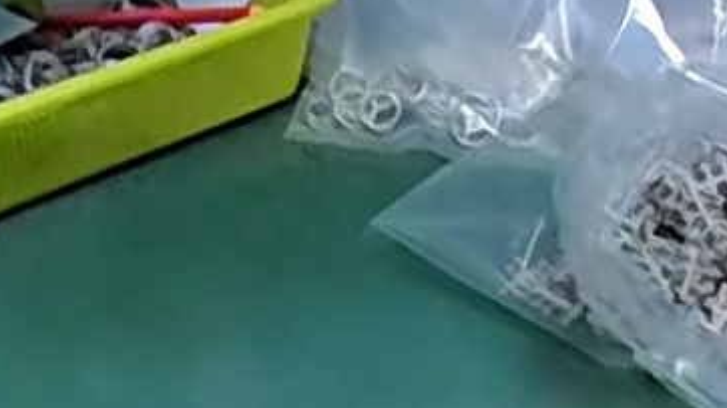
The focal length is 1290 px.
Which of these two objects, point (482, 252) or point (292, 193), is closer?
point (482, 252)

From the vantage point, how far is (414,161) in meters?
0.67

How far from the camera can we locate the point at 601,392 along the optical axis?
53.0 cm

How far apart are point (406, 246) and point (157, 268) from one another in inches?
4.96

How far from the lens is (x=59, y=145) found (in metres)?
0.65

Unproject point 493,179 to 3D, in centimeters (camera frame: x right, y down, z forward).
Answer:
(6.5, -1.2, 64.3)

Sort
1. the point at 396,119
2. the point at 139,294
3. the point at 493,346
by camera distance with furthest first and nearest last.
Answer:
the point at 396,119, the point at 139,294, the point at 493,346

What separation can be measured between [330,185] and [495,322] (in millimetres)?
136

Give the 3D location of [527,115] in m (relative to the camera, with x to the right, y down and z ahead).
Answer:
(0.086, -0.047, 0.678)

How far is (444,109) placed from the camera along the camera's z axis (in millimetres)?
682

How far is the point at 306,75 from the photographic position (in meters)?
0.72

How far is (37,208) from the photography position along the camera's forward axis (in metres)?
0.65

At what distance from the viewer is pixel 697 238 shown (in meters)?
0.52

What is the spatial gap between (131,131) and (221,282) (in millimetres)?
102

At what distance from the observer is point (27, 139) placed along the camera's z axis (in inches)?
24.95

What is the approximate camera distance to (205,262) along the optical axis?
62.7 centimetres

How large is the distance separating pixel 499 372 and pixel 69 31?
333 mm

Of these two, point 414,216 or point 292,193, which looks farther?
point 292,193

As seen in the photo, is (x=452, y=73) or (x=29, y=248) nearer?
(x=29, y=248)

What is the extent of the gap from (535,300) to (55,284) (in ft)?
0.73

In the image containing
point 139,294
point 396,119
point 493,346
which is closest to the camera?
point 493,346

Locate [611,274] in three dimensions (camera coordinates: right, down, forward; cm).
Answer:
(10.0, 2.8, 51.5)

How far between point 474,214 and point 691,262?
122 mm
